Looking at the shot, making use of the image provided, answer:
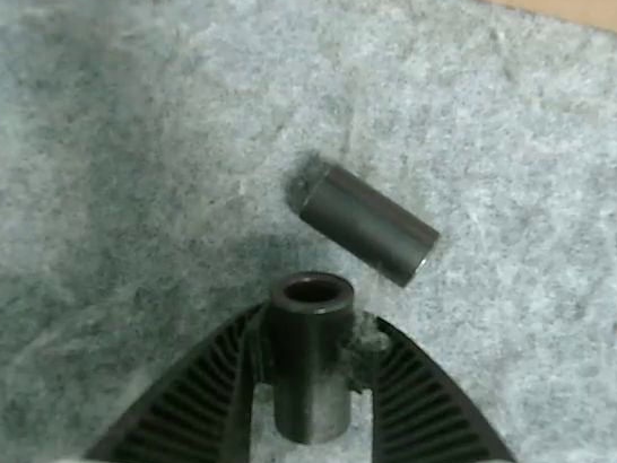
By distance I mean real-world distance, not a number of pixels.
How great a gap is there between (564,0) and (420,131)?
0.194 feet

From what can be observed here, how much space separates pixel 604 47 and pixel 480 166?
0.058 m

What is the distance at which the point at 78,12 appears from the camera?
0.152 m

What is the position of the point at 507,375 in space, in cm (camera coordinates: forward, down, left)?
(12.9, 3.7, -5.1)

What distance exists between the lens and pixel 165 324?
0.430ft

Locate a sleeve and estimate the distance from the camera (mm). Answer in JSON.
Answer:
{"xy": [309, 351], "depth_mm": 104}

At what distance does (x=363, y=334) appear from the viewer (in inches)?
4.18

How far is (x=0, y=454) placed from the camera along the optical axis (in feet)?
0.405

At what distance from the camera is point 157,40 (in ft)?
0.493

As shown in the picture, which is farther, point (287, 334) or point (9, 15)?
point (9, 15)

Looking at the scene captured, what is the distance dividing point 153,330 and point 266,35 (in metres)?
0.089

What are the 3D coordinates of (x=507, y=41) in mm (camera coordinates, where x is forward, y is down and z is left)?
(153, -58, -61)

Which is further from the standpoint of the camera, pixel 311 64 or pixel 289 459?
pixel 311 64

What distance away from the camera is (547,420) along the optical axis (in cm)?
12.7

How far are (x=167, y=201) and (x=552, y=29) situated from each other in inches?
4.97

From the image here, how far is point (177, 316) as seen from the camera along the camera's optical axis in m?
0.132

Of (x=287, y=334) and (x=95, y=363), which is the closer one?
(x=287, y=334)

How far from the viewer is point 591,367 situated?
0.130m
